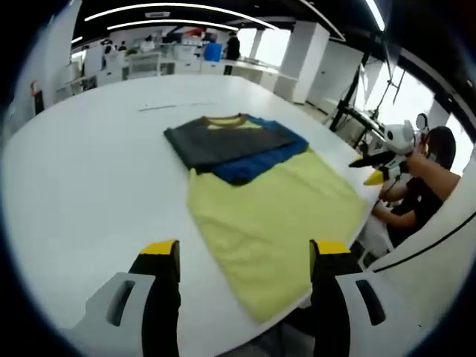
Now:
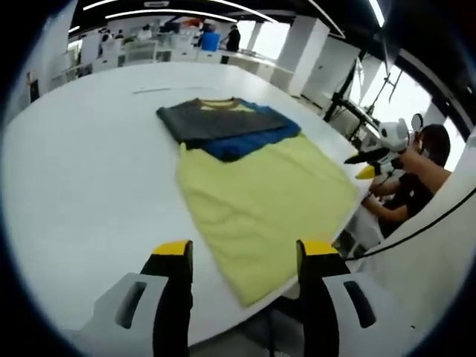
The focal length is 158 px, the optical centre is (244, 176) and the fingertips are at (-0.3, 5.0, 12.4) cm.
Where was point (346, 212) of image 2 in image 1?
[355, 227]
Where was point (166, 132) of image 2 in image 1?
[175, 156]
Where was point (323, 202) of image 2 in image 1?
[332, 220]
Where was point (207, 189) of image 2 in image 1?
[219, 216]
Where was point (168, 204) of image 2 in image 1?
[177, 228]
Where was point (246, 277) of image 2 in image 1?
[259, 298]
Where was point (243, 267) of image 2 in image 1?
[256, 289]
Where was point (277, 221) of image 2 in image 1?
[287, 242]
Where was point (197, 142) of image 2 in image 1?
[207, 166]
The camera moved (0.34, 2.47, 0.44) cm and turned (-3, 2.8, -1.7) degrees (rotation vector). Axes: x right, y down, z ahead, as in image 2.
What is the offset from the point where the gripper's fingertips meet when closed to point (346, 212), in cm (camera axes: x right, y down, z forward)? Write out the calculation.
Match in image 1: (355, 227)
Lens distortion: too large to triangulate
Estimated depth ≈ 25.7 cm
Right of the camera ≈ 20.2 cm
Down from the camera ≈ 7.1 cm
From the fingertips = (right, down, depth) - fingertips = (20.2, 7.1, 25.7) - (-0.3, 5.0, 12.4) = (20.5, 2.1, 13.3) cm
Between the fingers? no
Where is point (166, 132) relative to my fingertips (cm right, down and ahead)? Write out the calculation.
Match in image 1: (175, 156)
Lens distortion: too large to triangulate
Estimated depth ≈ 26.4 cm
Right of the camera ≈ -14.5 cm
Down from the camera ≈ -8.1 cm
From the fingertips = (right, down, depth) - fingertips = (-14.5, -8.1, 26.4) - (-0.3, 5.0, 12.4) = (-14.2, -13.1, 14.0) cm
Between the fingers? no
